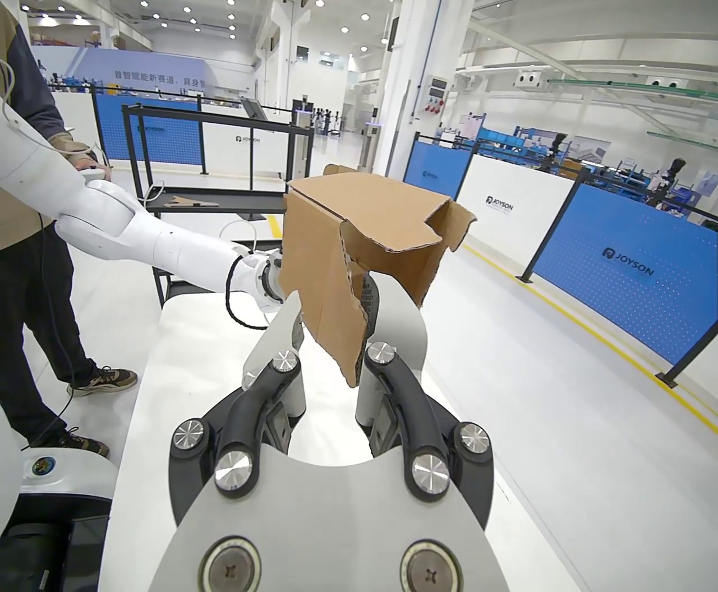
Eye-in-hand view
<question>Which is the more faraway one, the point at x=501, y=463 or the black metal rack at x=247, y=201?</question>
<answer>black metal rack at x=247, y=201</answer>
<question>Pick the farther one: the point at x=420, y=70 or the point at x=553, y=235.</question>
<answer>point at x=420, y=70</answer>
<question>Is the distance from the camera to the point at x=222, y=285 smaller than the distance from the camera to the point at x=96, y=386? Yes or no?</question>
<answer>yes</answer>
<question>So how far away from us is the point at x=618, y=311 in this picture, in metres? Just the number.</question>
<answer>2.00</answer>
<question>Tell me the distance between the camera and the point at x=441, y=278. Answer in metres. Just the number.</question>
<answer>2.44</answer>
